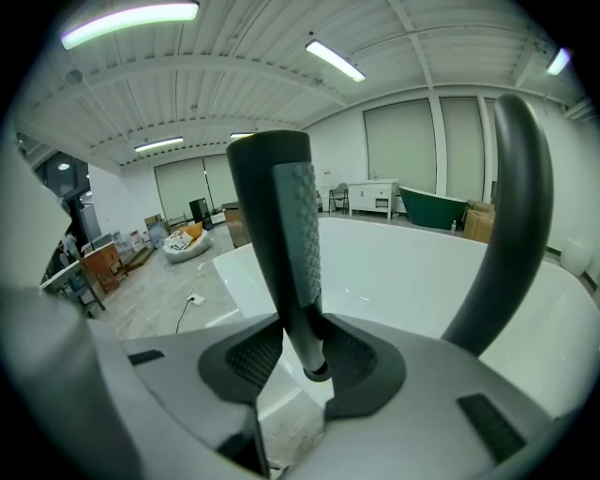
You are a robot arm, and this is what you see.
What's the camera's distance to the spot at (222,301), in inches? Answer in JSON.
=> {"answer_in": 44.0}
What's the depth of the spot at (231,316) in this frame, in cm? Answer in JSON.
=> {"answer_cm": 95.2}
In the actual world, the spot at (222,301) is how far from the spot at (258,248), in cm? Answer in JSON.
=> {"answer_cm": 135.0}
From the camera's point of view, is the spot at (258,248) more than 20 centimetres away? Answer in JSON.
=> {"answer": false}
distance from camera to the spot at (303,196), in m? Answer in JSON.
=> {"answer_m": 0.078}
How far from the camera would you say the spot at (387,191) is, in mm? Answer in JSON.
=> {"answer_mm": 2524}
